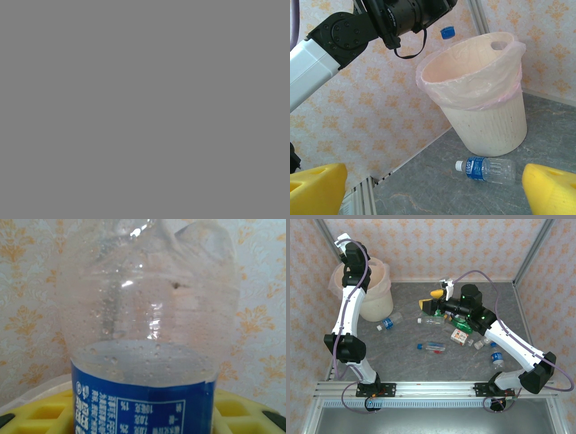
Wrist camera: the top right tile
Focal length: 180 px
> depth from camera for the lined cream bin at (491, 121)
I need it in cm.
44.2 cm
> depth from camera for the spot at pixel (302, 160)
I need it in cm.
59.6 cm
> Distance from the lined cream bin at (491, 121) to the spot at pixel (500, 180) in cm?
16.6 cm
